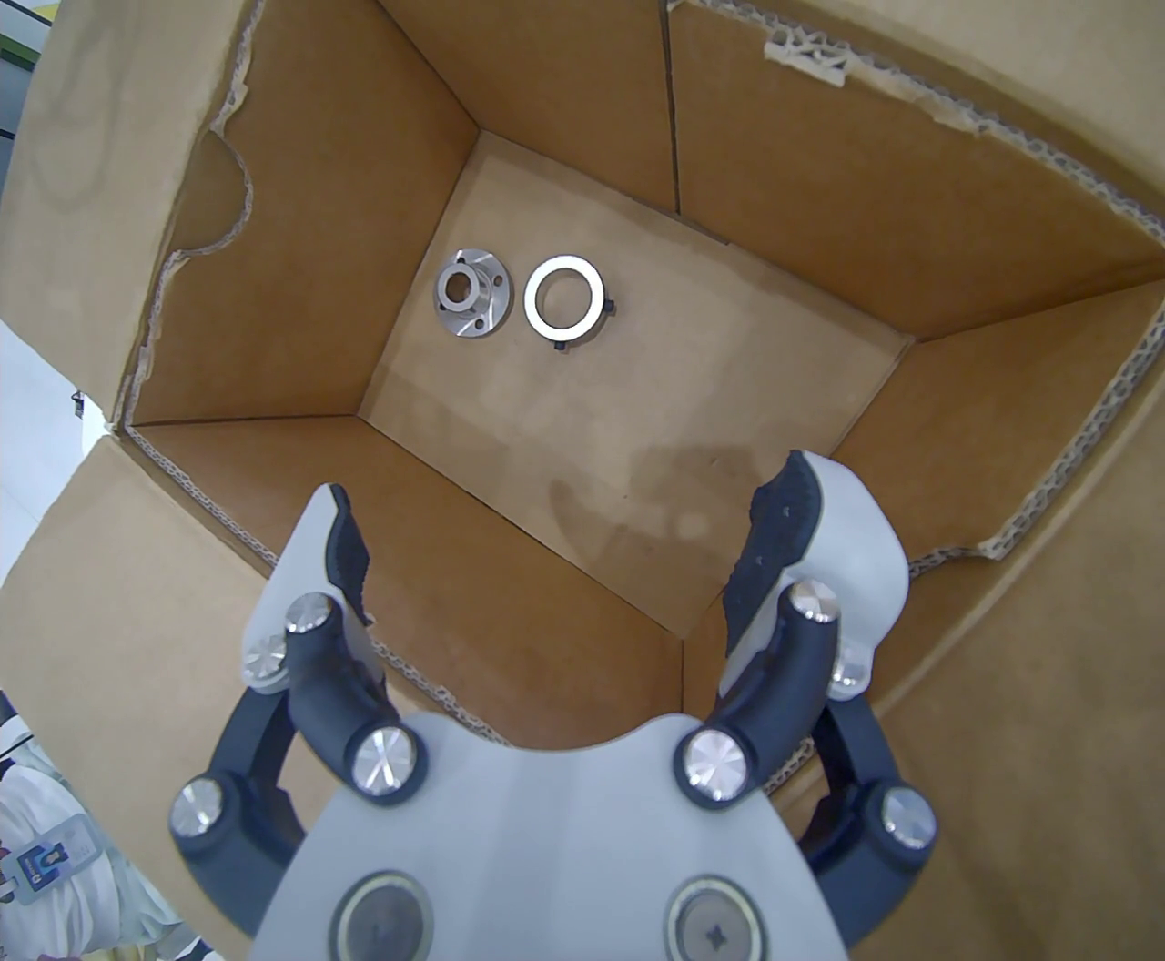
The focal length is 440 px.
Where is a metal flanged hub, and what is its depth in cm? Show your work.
Pixel: (471, 291)
Edge pixels: (472, 248), (472, 337)
Span in pixels = 337 - 248 = 89 px
Actual span ≈ 5.7 cm
Distance = focal length × actual span / span in pixels = 440 × 5.7 / 89 = 28.2 cm
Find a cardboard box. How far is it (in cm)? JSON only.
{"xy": [867, 268], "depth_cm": 18.5}
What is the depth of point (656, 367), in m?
0.26
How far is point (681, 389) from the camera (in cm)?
26.1
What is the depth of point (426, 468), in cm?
31.5
